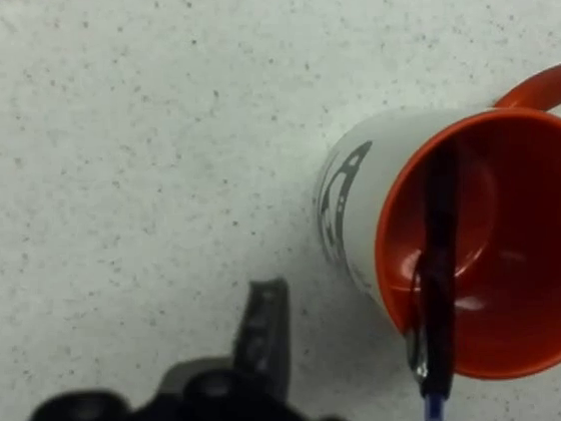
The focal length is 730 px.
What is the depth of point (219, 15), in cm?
28.9
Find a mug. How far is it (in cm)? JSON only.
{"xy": [546, 209], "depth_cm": 27.4}
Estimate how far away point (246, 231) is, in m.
0.302
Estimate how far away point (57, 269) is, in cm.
28.8
